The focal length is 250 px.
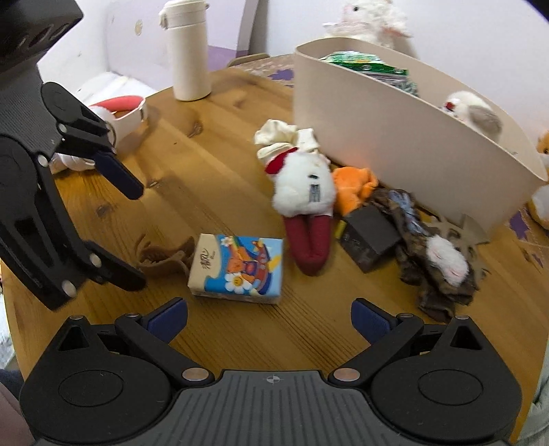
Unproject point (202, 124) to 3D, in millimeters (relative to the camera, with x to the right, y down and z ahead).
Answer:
(-101, -166, 330)

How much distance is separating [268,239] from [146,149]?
228 mm

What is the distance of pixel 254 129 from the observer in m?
0.32

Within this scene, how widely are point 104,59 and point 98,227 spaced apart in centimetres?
193.9

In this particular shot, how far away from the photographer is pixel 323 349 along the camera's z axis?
17.2 centimetres

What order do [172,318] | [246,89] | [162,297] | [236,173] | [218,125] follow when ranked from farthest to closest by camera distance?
[246,89] → [218,125] → [236,173] → [162,297] → [172,318]

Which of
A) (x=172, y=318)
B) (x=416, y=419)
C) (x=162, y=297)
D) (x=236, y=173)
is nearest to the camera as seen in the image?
(x=416, y=419)

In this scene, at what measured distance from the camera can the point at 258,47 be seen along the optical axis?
60.9cm

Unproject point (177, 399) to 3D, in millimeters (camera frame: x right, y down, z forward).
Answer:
(-22, 36, 47)

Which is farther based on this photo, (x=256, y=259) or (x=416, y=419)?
(x=256, y=259)

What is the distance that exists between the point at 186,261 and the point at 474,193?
10.68 inches

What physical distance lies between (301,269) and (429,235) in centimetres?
11.6

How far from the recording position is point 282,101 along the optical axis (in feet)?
1.23

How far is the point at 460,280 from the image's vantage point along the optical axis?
16.2cm

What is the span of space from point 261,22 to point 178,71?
1.401ft

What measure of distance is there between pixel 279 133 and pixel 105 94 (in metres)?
1.40

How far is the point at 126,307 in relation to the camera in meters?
0.18

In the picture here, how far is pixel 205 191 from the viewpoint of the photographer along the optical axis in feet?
0.83

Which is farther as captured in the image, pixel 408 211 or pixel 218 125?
pixel 218 125

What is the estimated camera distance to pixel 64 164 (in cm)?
25.4

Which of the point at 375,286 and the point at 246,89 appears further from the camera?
the point at 246,89

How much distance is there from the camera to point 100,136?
179 millimetres

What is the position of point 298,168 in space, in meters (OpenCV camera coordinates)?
(0.021, -0.061, 0.212)
